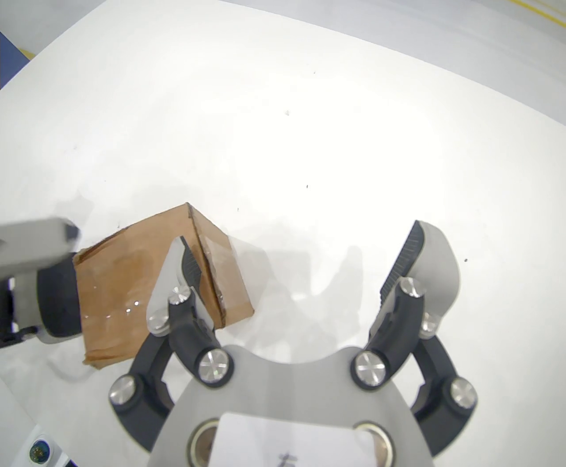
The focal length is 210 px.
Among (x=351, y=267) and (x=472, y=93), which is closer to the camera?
(x=351, y=267)

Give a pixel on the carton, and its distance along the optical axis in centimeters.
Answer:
(128, 283), 11.6 centimeters

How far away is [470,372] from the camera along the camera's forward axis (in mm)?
162

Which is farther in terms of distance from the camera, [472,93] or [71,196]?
[472,93]

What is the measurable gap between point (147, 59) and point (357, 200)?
14.79 inches

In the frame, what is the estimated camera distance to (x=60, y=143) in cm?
25.8

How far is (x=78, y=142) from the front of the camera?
257mm

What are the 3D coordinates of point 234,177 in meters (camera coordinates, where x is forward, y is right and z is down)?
(0.232, -0.055, -0.045)

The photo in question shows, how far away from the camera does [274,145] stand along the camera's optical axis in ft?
0.803

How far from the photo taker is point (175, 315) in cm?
7.4

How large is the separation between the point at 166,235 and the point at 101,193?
0.182 m

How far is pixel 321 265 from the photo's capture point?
197 millimetres

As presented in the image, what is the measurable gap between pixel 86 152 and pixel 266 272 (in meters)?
0.274

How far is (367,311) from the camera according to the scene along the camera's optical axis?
182 millimetres

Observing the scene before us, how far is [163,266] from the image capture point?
3.56 inches

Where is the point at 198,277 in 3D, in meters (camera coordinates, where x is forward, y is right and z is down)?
(0.099, -0.041, 0.028)

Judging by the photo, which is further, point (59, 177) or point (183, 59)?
point (183, 59)

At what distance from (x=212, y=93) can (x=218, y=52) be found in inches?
3.37
